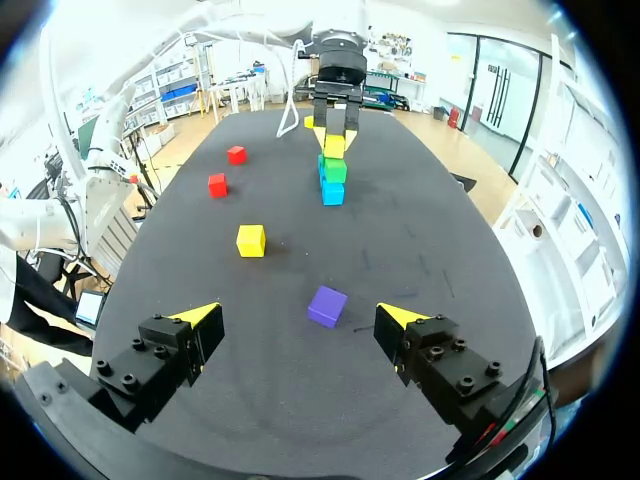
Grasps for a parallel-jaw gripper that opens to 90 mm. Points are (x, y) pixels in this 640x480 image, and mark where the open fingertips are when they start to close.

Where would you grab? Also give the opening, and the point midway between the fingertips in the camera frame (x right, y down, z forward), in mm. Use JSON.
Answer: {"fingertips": [[207, 191], [233, 186]], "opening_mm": 53, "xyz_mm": [-160, -82, 361]}

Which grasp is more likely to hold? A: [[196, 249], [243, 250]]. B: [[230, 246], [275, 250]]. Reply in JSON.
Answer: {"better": "B", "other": "finger_hits_object"}

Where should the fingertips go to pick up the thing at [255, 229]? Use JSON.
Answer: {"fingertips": [[234, 245], [273, 245]]}

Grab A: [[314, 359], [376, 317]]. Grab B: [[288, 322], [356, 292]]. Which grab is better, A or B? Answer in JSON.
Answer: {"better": "B", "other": "misses"}

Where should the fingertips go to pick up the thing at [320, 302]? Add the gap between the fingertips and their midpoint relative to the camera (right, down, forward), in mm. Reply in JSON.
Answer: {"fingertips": [[305, 300], [349, 320]], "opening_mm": 52, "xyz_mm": [21, 82, 211]}

